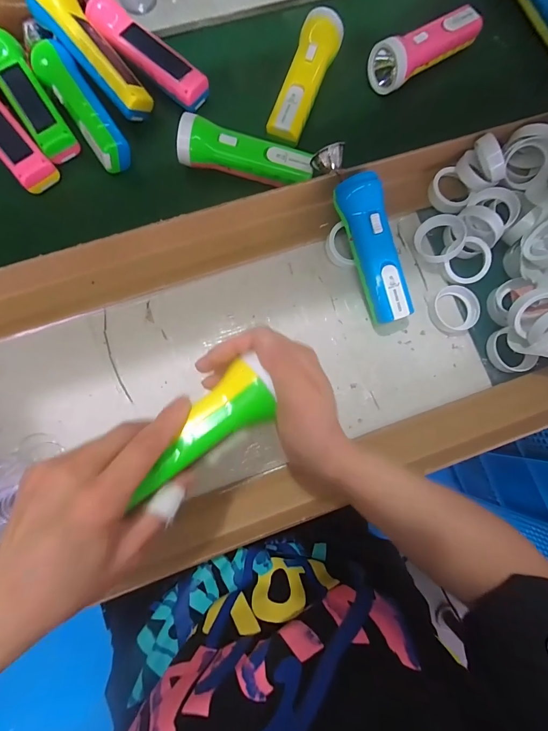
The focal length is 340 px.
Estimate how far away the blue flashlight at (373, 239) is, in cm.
37.9
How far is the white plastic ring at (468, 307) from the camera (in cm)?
39.7
